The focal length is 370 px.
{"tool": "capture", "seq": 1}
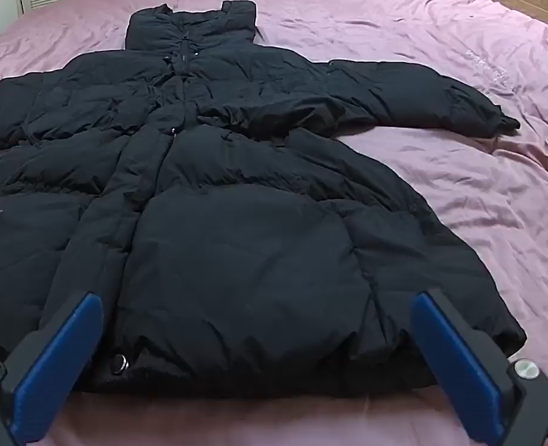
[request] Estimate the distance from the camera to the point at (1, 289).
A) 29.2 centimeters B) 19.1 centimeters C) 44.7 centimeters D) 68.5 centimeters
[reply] B) 19.1 centimeters
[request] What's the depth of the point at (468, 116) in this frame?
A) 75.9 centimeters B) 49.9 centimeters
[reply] B) 49.9 centimeters
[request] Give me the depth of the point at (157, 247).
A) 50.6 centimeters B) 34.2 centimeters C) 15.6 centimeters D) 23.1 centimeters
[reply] D) 23.1 centimeters
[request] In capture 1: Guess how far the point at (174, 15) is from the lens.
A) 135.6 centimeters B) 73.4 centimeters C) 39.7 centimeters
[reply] B) 73.4 centimeters
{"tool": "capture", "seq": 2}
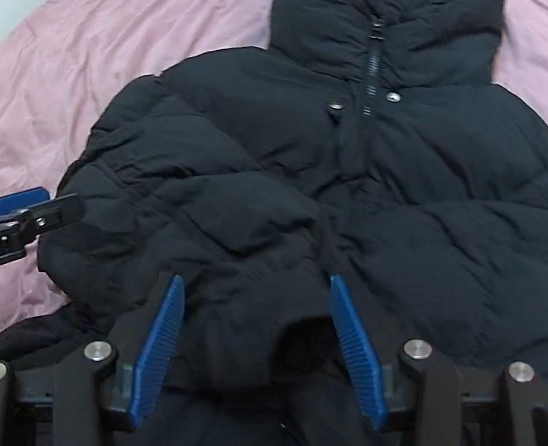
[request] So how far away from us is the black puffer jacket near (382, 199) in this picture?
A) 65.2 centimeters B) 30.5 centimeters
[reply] B) 30.5 centimeters
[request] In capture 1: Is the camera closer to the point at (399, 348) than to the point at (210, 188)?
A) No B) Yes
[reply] B) Yes
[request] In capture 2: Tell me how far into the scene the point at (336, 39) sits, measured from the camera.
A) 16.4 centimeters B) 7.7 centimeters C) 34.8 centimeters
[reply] C) 34.8 centimeters
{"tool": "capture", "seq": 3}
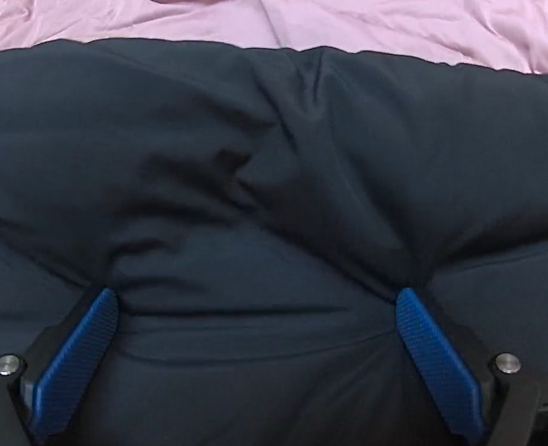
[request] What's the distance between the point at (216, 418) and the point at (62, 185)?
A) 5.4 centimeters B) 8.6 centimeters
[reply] B) 8.6 centimeters
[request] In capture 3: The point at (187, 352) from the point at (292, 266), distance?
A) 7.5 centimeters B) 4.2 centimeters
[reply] B) 4.2 centimeters
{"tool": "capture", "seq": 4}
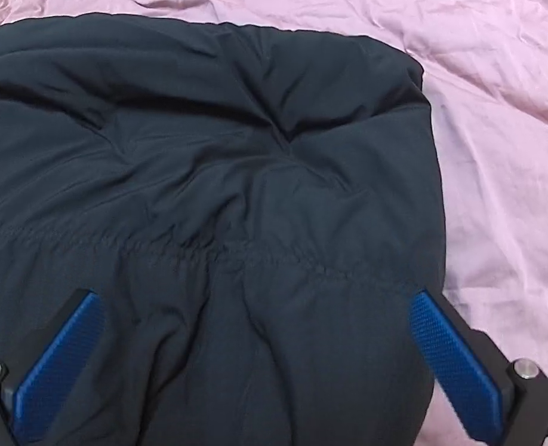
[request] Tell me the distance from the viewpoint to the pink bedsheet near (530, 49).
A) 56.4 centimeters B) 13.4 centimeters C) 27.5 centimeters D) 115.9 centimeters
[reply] C) 27.5 centimeters
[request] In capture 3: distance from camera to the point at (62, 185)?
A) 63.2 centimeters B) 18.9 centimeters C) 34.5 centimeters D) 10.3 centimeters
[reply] D) 10.3 centimeters
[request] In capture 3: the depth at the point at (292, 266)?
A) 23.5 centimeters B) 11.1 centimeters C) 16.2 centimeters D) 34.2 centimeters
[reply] B) 11.1 centimeters
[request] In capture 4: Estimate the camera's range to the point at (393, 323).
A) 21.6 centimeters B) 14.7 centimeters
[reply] B) 14.7 centimeters
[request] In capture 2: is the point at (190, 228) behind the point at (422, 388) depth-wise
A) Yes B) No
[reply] A) Yes
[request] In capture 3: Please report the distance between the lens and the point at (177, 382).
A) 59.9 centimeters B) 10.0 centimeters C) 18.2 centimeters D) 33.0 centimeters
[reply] B) 10.0 centimeters
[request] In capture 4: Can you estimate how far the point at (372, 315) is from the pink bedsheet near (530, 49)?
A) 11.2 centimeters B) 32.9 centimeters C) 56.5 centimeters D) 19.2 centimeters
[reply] B) 32.9 centimeters
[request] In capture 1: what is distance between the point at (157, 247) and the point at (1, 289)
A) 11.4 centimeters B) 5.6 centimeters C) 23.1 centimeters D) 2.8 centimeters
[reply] A) 11.4 centimeters
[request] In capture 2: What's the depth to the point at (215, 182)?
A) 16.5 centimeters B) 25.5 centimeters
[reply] B) 25.5 centimeters
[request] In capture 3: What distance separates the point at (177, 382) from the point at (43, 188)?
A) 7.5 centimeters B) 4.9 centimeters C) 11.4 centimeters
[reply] A) 7.5 centimeters
